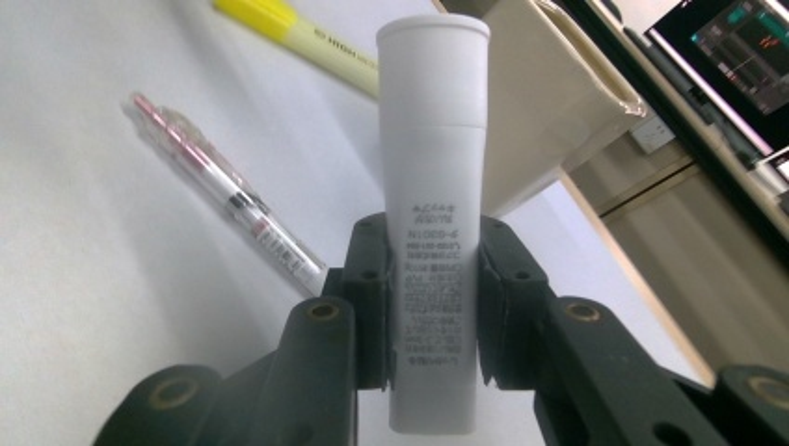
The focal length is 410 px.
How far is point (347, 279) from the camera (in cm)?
7.6
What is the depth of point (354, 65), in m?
0.250
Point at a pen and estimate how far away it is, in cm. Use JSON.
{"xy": [175, 134], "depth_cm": 14.9}
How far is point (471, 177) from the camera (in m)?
0.086
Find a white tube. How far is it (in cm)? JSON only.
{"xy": [430, 45], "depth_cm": 8.1}
